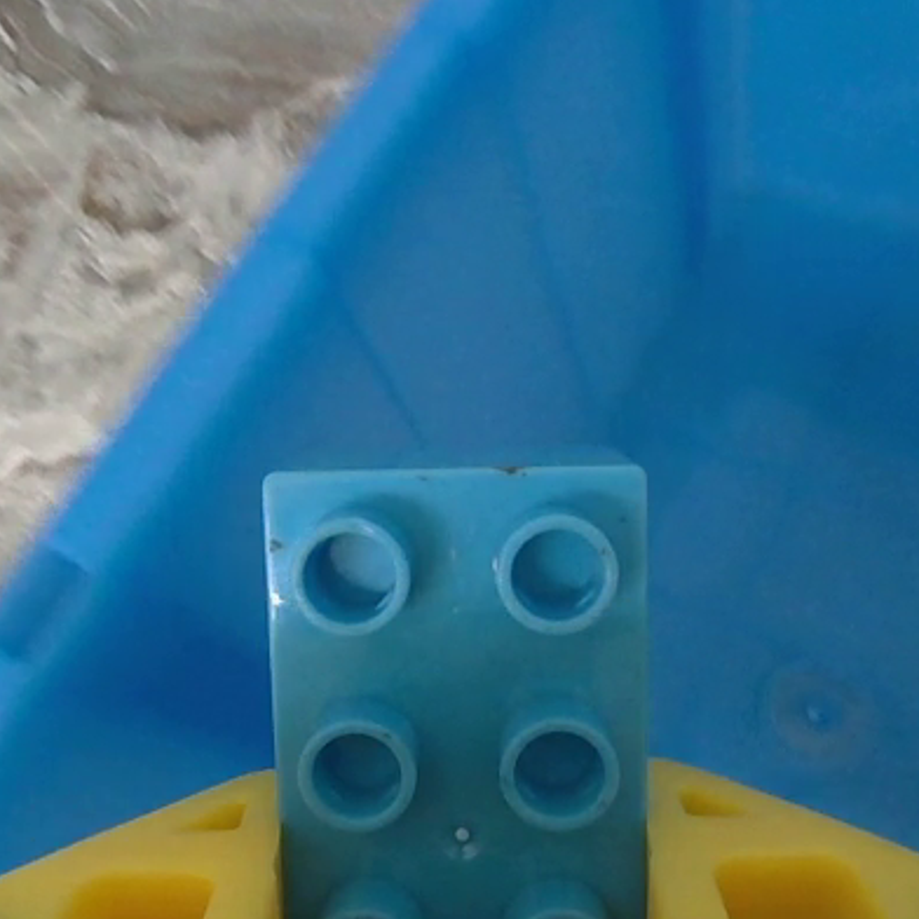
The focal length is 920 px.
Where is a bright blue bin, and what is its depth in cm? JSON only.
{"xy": [800, 207], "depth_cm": 20.9}
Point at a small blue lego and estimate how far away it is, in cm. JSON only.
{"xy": [460, 608], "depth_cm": 7.3}
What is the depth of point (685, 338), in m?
0.208
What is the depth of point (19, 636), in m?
0.091
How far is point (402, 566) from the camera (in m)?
0.071
